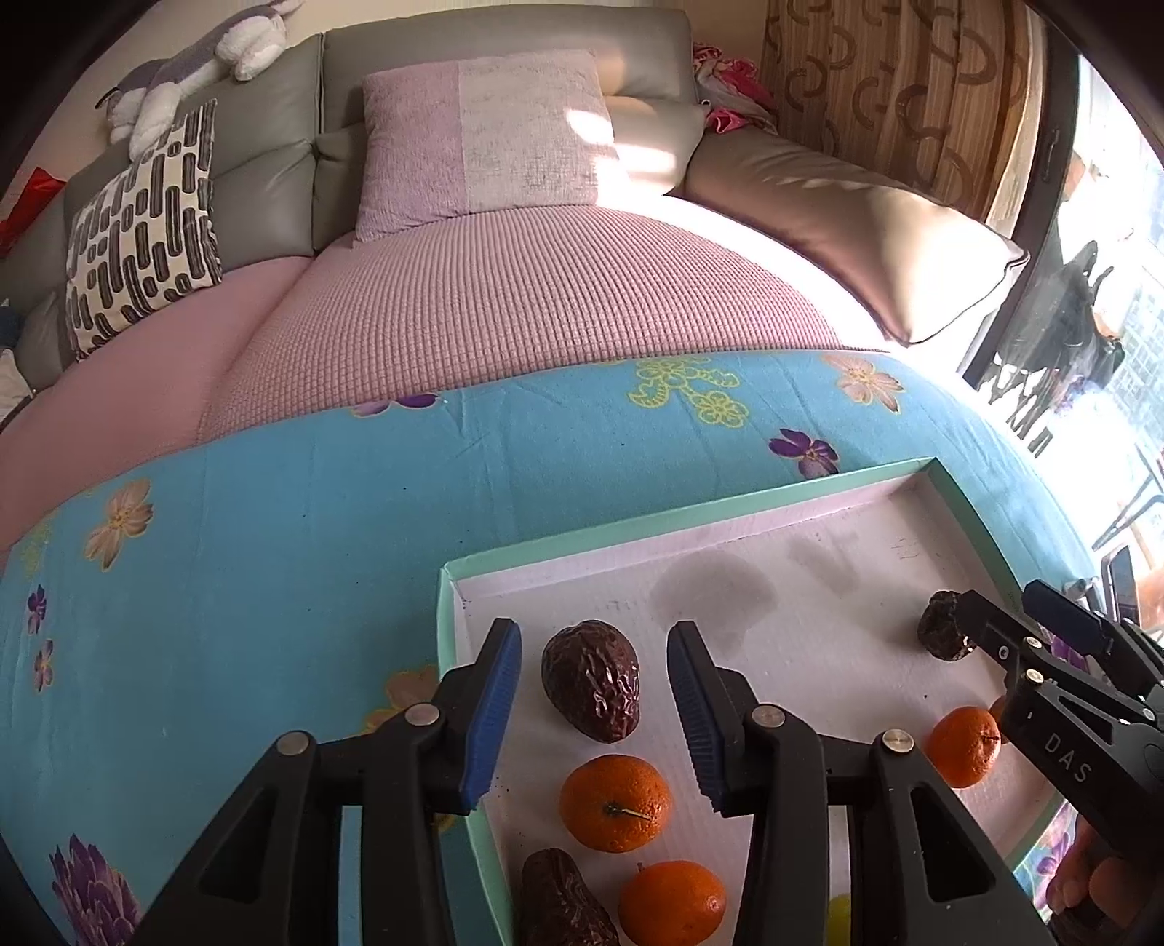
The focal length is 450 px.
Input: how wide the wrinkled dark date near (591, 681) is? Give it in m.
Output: I'd estimate 0.034 m.
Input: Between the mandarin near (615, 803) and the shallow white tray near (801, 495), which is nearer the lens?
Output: The mandarin is closer to the camera.
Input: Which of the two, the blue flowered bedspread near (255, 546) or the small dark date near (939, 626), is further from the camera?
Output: Probably the blue flowered bedspread.
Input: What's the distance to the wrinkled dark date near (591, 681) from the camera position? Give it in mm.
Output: The camera is 143 mm from the wrinkled dark date near (591, 681).
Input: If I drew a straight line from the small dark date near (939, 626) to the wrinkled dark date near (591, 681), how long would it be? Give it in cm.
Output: Somewhere around 16.6 cm.
